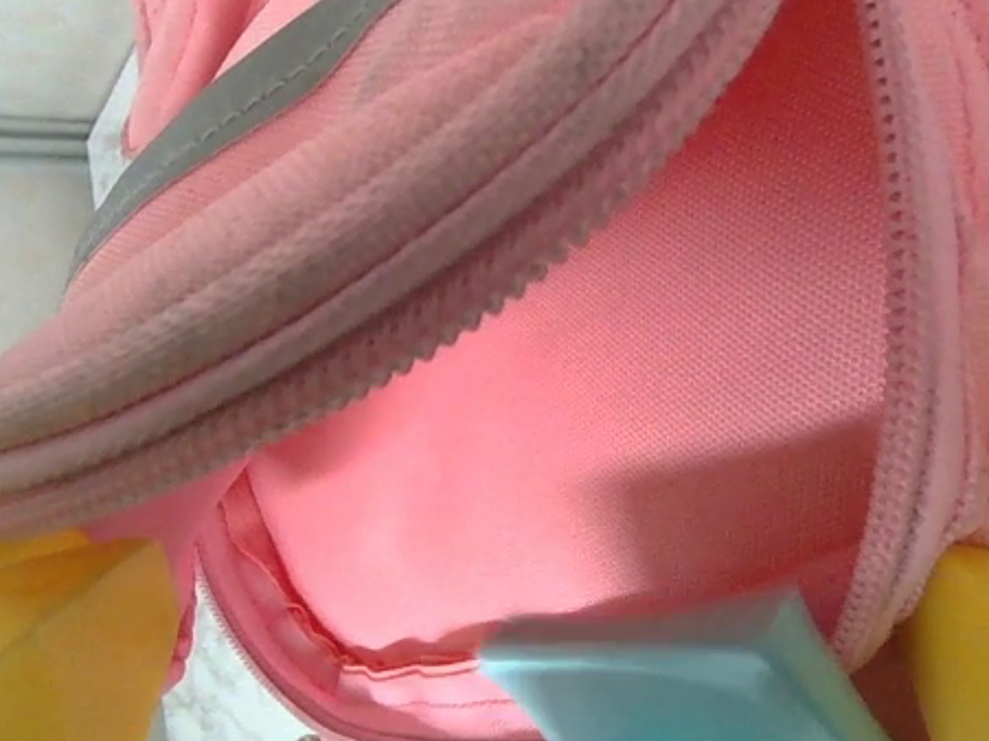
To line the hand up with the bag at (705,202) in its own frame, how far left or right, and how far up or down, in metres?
It's 0.019 metres to the right and 0.034 metres up in the gripper's frame.
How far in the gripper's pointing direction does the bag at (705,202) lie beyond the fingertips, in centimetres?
The bag at (705,202) is 2.4 centimetres ahead.
